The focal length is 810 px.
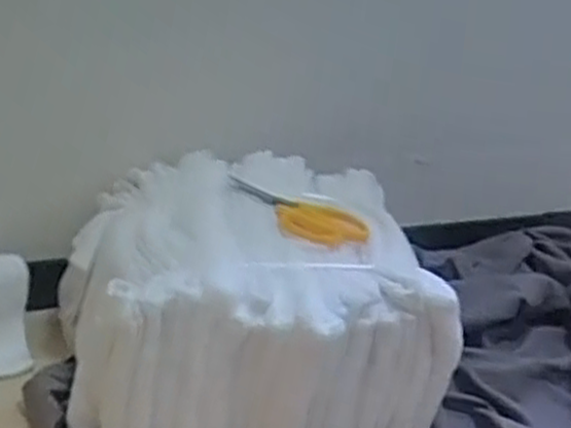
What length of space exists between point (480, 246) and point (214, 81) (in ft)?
1.384

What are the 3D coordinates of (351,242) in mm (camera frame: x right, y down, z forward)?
(62, 26, 759)

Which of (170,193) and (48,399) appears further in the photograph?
(170,193)

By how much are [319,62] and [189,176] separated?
18.3 centimetres

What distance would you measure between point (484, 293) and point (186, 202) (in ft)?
1.278

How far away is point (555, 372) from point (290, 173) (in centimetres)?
36.9

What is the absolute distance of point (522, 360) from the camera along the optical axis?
0.900m

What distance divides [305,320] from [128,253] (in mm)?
197

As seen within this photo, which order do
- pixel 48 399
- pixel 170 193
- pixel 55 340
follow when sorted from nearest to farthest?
pixel 48 399, pixel 170 193, pixel 55 340

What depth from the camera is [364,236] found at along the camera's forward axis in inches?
30.25

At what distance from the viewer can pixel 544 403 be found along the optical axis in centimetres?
84.1

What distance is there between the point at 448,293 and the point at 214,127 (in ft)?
1.950

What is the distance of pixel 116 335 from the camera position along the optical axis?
0.673 metres

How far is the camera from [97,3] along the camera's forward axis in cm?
111.2

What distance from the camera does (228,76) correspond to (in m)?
1.031

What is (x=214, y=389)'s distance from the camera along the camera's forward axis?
0.681 m

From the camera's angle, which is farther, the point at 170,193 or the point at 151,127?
the point at 151,127

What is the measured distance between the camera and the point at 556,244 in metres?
1.123

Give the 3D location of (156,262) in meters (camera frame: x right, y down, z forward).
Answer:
(-0.112, 0.043, 0.713)

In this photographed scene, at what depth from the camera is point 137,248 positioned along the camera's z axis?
0.750 metres

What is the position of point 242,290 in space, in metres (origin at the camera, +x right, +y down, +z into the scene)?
(-0.035, 0.063, 0.666)

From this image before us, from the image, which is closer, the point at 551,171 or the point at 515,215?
the point at 551,171

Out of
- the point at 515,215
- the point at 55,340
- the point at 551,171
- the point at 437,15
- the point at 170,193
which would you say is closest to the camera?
the point at 437,15
